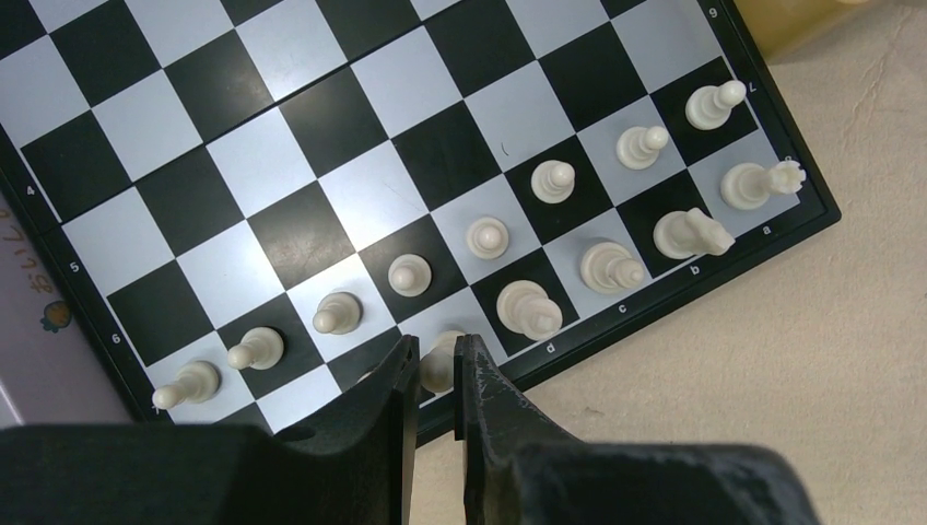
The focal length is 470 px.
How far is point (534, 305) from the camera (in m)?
0.164
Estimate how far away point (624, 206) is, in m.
0.179
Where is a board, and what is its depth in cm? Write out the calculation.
Position in the image: (256, 144)
Edges: (22, 216), (839, 216)
Size in pixels = 839 − 22 = 817 px
Real size ≈ 31.5 cm
Distance = focal length × real size ÷ size in pixels = 470 × 31.5 ÷ 817 = 18.1 cm
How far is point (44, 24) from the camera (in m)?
0.175
